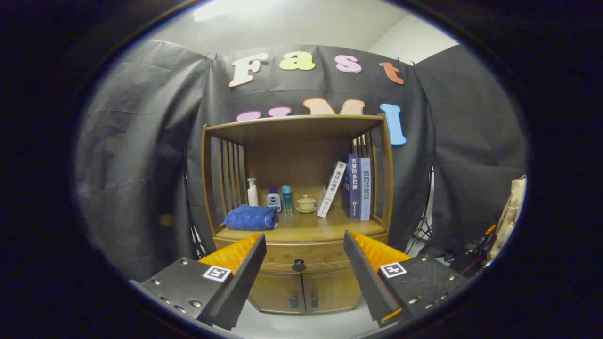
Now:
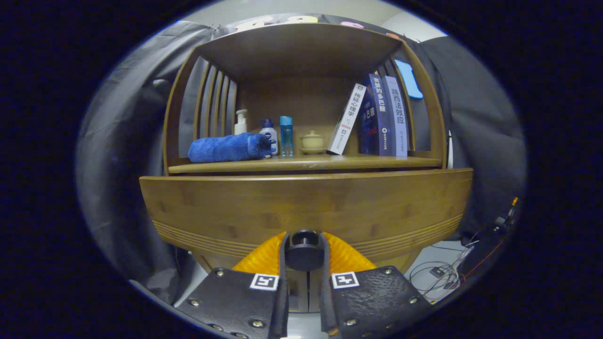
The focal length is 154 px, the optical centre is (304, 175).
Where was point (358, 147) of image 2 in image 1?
[341, 201]
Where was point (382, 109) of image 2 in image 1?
[355, 187]
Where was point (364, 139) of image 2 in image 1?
[344, 201]
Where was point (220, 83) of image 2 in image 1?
[232, 153]
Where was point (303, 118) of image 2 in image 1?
[299, 180]
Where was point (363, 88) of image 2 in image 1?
[344, 166]
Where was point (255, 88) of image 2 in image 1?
[259, 151]
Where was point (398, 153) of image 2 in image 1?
[362, 219]
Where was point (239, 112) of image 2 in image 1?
[250, 180]
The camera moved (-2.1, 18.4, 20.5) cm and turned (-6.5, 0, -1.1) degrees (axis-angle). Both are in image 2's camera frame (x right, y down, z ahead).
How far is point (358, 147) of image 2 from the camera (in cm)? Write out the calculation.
Same point in image 1: (341, 201)
Lens distortion: too large to triangulate
Estimated depth ~ 54.0 cm
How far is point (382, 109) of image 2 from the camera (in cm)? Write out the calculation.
Same point in image 1: (355, 187)
Lens distortion: too large to triangulate
Estimated depth ~ 32.4 cm
